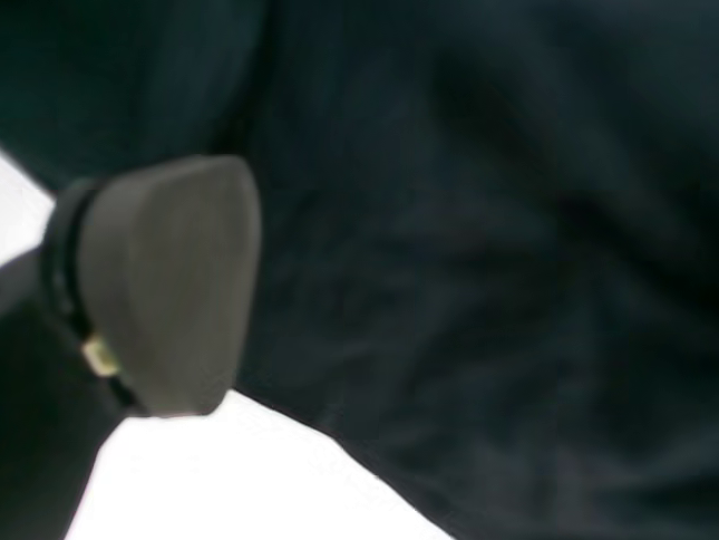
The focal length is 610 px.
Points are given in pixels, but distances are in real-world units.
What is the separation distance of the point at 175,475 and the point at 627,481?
0.645 feet

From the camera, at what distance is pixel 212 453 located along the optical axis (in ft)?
0.864

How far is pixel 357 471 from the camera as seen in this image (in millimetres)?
226

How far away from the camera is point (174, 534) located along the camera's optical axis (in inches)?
10.87

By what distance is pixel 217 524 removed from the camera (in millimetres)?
264

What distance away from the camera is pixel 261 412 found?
248 millimetres

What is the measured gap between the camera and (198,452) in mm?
267

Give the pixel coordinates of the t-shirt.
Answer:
(498,167)

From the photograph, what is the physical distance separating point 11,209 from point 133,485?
0.468ft

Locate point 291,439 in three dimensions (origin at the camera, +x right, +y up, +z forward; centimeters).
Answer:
(-2.3, -6.3, 24.2)

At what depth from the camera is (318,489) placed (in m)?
0.237

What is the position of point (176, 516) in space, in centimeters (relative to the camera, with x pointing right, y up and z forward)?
(-7.1, -9.9, 27.5)

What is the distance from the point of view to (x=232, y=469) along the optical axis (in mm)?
259
